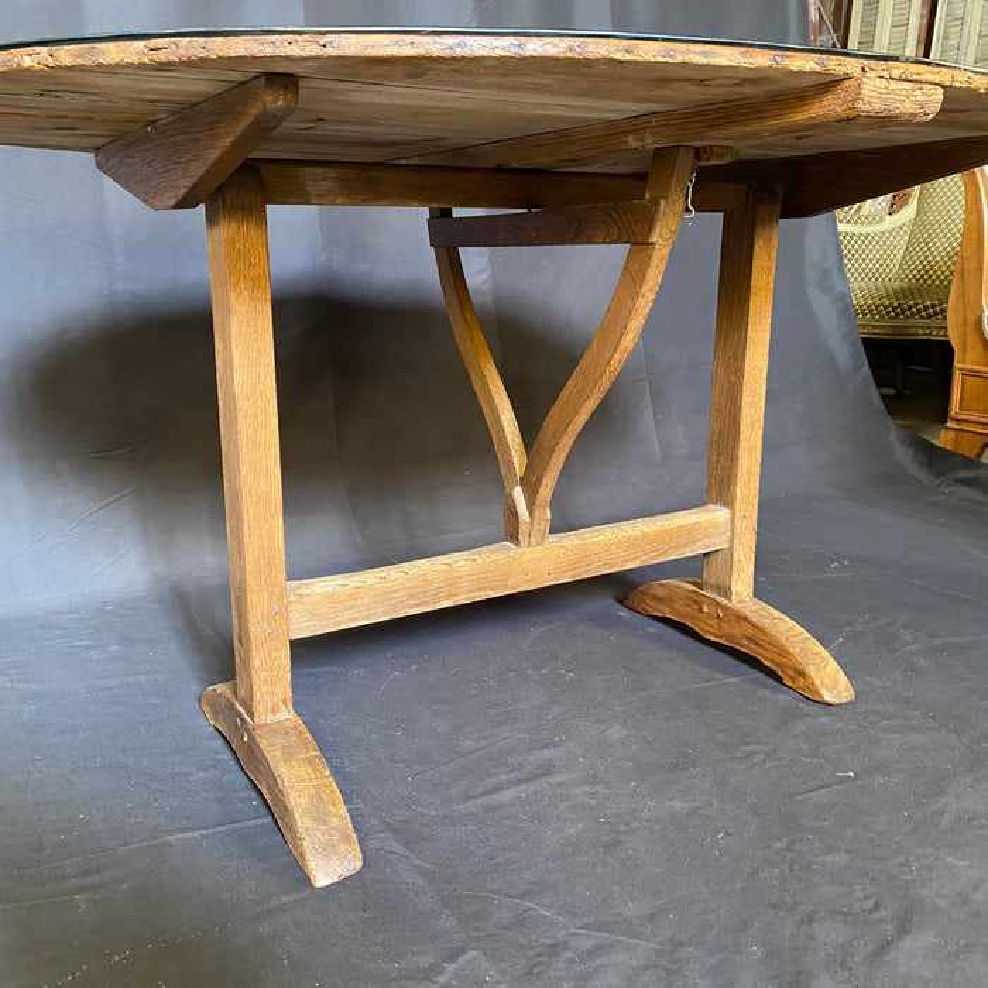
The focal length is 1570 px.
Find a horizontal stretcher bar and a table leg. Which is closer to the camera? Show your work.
Horizontal stretcher bar: pixel (500, 572), depth ≈ 180.8 cm
Table leg: pixel (264, 546), depth ≈ 161.5 cm
Comparison: 161.5 < 180.8
Closer to the camera: table leg
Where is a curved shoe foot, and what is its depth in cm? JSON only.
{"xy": [748, 634], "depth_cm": 191.4}
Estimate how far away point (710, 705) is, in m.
1.816
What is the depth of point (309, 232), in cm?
232.1
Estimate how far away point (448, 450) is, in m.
2.537
